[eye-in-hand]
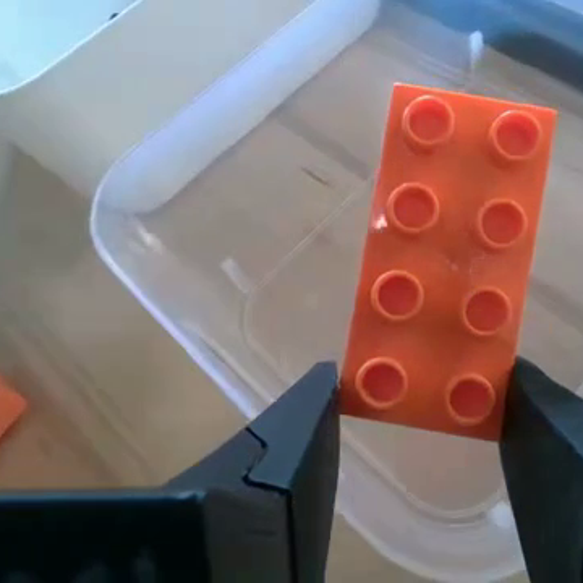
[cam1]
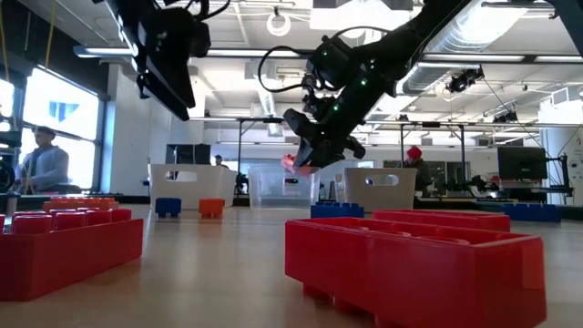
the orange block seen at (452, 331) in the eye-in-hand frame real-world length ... 63 millimetres
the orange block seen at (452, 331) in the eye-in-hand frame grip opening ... 31 millimetres
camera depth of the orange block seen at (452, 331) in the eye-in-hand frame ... 99 millimetres
